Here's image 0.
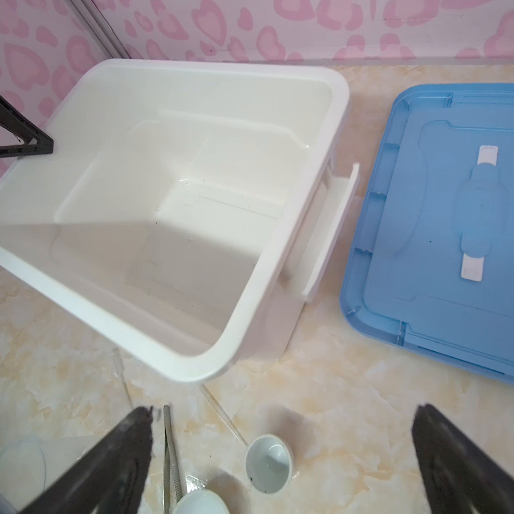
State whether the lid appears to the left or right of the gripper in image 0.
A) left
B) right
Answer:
B
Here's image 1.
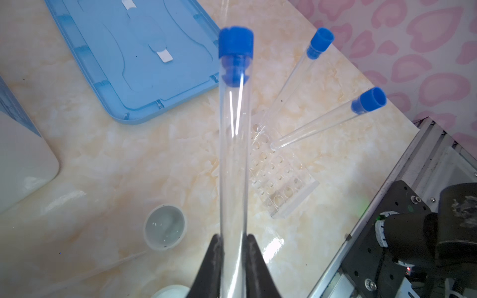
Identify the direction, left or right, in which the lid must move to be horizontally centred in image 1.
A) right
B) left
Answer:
A
